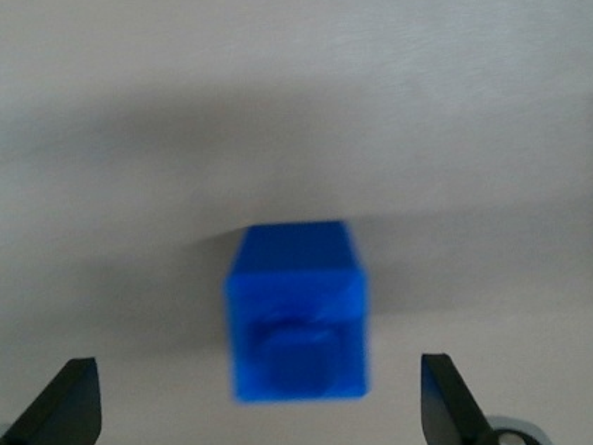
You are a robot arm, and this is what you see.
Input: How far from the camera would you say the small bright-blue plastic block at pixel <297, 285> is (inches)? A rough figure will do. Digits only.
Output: 7
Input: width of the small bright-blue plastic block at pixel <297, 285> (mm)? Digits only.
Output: 46
